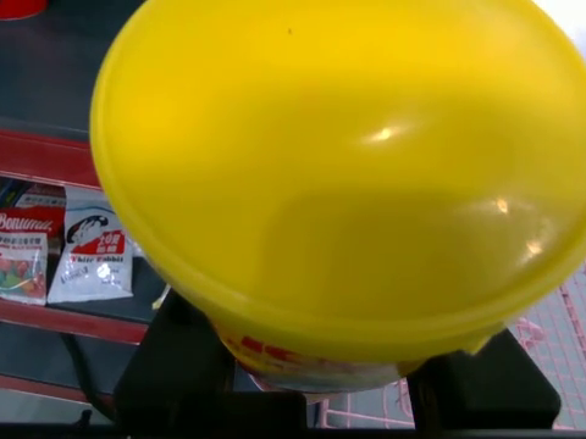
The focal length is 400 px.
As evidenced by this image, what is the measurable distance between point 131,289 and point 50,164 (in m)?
0.409

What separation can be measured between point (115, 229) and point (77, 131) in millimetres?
416

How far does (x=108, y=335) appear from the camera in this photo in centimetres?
67.4

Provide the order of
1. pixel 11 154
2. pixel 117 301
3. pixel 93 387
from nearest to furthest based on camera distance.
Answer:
pixel 11 154
pixel 117 301
pixel 93 387

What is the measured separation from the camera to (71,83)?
0.356 m

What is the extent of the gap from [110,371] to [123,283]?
1.466 feet

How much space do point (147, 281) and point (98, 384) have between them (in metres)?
0.462

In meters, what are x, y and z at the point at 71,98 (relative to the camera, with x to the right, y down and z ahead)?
(-0.193, -0.106, 0.343)

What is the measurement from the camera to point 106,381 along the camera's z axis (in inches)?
38.47

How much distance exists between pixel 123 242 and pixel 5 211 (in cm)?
23.0

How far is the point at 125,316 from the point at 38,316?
0.152 m

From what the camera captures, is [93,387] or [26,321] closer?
[26,321]

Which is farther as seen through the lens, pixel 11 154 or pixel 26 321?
pixel 26 321

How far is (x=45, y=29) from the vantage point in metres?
0.407

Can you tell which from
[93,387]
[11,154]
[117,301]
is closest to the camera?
[11,154]

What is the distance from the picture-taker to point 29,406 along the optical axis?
99.5cm

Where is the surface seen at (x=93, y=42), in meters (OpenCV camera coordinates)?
(-0.202, -0.180, 0.400)

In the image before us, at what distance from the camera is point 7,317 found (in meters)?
0.676

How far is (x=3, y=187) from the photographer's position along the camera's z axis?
0.746 meters

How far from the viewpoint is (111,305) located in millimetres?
670

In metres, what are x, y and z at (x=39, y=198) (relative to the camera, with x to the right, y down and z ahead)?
(-0.476, -0.040, 0.739)

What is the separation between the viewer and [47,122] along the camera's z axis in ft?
1.056

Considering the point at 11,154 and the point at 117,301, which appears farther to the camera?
the point at 117,301
